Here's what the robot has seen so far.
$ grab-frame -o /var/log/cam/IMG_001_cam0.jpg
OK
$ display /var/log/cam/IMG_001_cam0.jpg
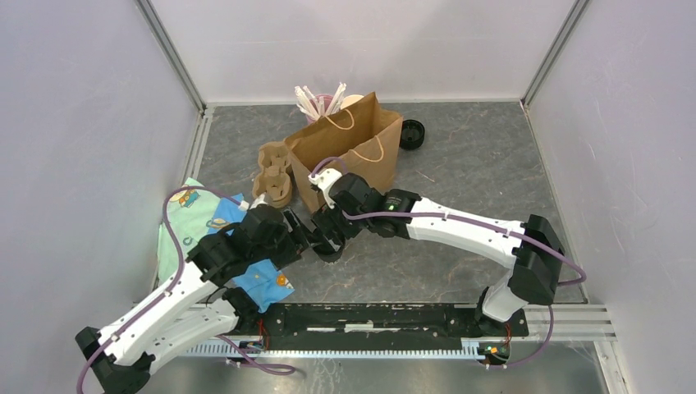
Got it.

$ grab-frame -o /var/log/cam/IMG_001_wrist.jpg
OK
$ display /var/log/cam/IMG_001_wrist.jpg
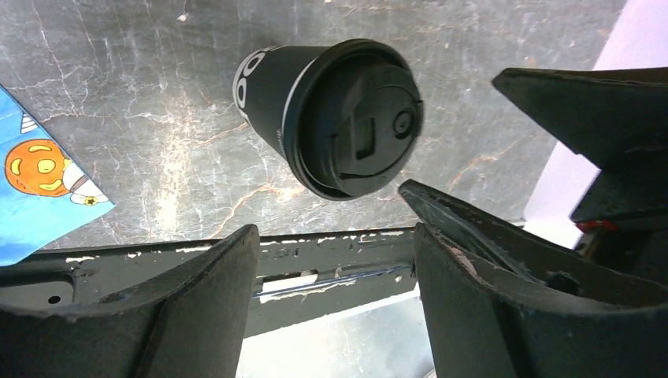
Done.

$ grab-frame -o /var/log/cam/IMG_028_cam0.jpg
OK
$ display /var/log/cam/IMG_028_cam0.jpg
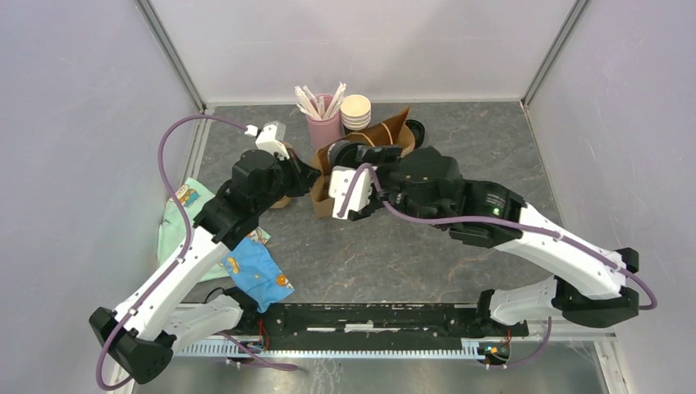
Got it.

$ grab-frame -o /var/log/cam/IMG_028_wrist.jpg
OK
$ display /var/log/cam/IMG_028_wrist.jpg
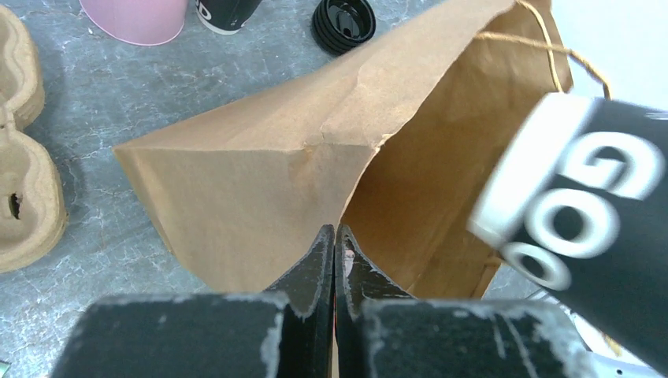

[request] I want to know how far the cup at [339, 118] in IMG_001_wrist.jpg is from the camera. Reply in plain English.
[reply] The distance between the camera and the cup at [339, 118] in IMG_001_wrist.jpg comes out to 157 mm.
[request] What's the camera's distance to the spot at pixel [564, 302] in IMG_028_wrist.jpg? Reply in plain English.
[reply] The spot at pixel [564, 302] in IMG_028_wrist.jpg is at a depth of 109 mm.
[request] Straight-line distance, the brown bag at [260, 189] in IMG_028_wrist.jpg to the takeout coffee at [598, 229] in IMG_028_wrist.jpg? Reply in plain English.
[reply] Between the brown bag at [260, 189] in IMG_028_wrist.jpg and the takeout coffee at [598, 229] in IMG_028_wrist.jpg, the distance is 135 mm.
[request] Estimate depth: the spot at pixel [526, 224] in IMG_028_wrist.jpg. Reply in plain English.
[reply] The camera sees the spot at pixel [526, 224] in IMG_028_wrist.jpg at a depth of 104 mm.
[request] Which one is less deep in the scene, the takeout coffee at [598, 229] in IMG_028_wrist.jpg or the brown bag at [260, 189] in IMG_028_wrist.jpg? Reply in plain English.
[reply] When the takeout coffee at [598, 229] in IMG_028_wrist.jpg and the brown bag at [260, 189] in IMG_028_wrist.jpg are compared by distance to the camera, the closer is the takeout coffee.
